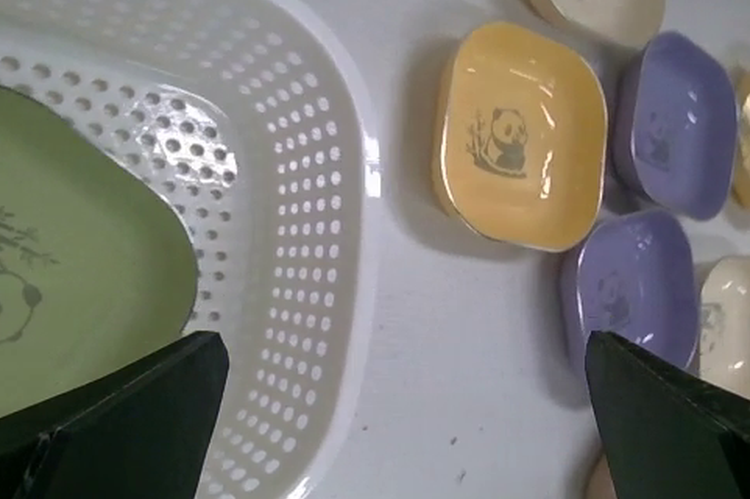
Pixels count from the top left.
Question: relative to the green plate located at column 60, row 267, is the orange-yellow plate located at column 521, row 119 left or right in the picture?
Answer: right

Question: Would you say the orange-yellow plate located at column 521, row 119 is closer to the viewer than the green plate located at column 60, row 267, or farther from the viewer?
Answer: farther

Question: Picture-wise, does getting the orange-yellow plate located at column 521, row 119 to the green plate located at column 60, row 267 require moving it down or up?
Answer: down

